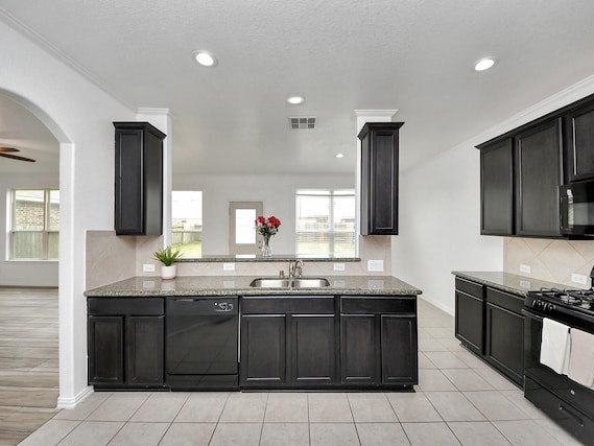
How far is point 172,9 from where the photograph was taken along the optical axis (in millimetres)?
1733

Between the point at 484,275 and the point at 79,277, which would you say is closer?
the point at 79,277

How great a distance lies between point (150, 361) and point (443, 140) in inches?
183

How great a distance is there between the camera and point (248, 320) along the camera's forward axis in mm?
2514

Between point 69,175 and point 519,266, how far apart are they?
4.69 meters

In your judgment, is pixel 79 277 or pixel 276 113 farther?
pixel 276 113

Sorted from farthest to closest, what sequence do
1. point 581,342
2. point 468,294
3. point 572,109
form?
point 468,294 → point 572,109 → point 581,342

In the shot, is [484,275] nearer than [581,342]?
No

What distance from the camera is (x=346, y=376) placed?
249cm

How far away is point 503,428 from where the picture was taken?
6.80 feet

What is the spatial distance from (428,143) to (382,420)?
386 cm

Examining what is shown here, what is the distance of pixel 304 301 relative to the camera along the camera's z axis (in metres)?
2.52

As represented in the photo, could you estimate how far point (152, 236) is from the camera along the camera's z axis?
3155 millimetres

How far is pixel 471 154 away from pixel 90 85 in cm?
473

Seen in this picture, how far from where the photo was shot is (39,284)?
6.87m

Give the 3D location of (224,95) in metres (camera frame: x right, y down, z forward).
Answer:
(-0.71, -1.27, 2.84)

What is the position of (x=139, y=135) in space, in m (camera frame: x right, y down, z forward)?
(-1.53, -0.85, 2.79)

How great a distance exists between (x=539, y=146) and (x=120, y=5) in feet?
11.4

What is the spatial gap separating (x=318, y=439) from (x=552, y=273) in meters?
2.79

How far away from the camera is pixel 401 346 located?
2.48 meters

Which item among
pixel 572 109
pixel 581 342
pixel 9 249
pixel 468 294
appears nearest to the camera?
pixel 581 342

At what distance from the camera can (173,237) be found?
7.10 meters

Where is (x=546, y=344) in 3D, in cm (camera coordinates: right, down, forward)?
(185, 90, 208)
